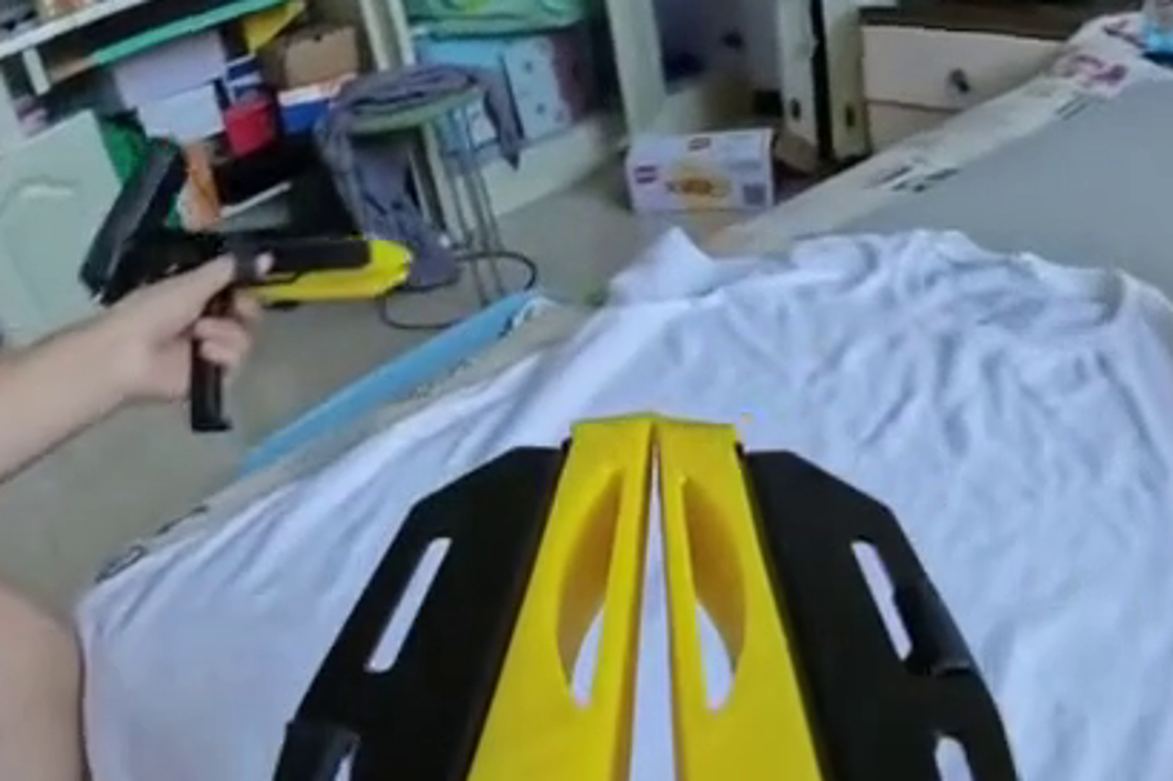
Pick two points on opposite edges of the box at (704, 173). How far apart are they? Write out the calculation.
True size: about 56.0 cm
Edges: (628, 178), (770, 169)
Size in pixels = sqrt((770 - 628)^2 + (178 - 169)^2) = 142 px
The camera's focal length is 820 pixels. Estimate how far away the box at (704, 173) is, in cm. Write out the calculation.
Distance from the camera = focal length * true size / size in pixels = 820 * 56.0 / 142 = 323.4 cm
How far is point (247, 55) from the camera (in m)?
2.837
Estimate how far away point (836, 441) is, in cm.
69.5
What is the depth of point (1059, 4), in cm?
236.4
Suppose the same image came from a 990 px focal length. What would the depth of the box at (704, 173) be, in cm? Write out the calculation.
Distance from the camera = focal length * true size / size in pixels = 990 * 56.0 / 142 = 390.4 cm
